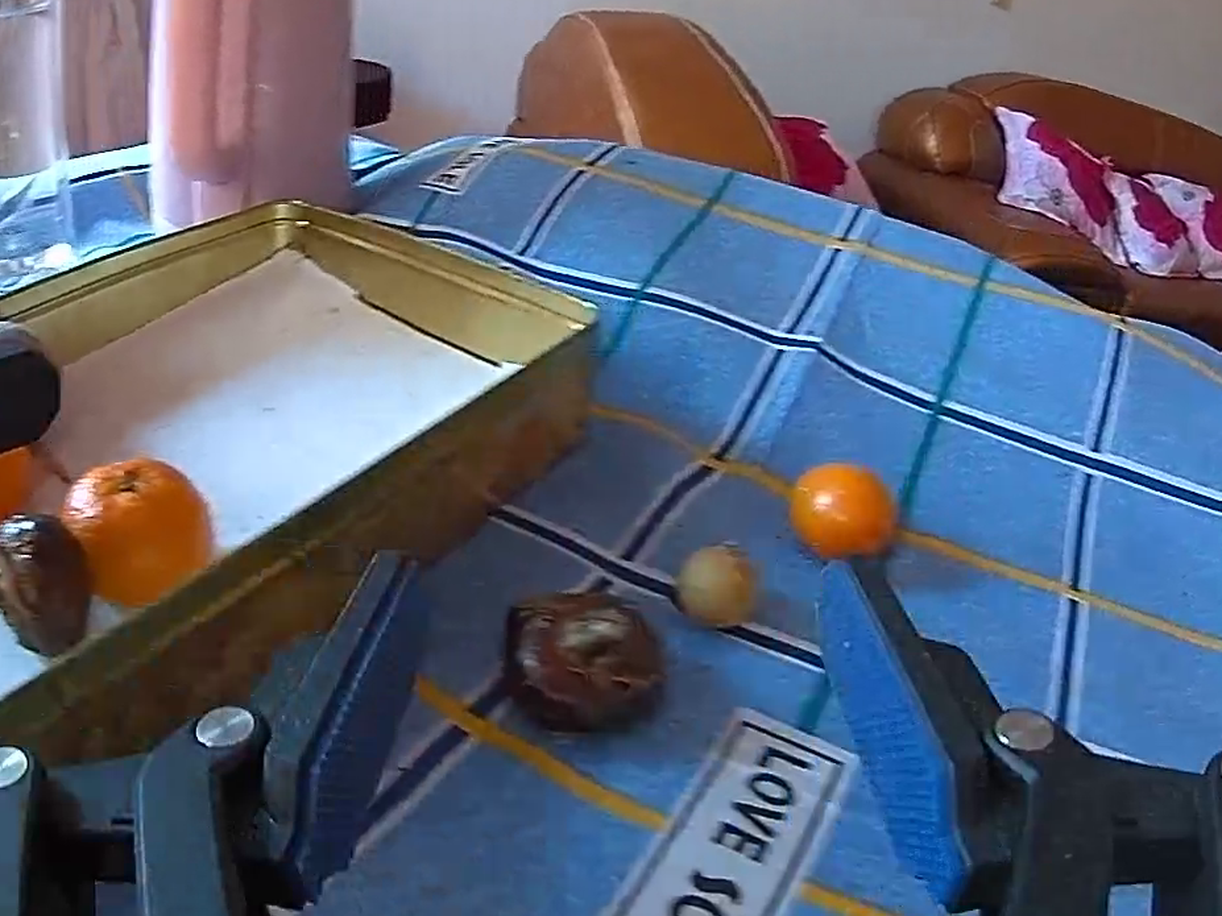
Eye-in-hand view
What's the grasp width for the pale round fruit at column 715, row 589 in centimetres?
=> 2.5 centimetres
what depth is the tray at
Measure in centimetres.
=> 16.1 centimetres
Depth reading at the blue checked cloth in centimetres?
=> 28.2 centimetres
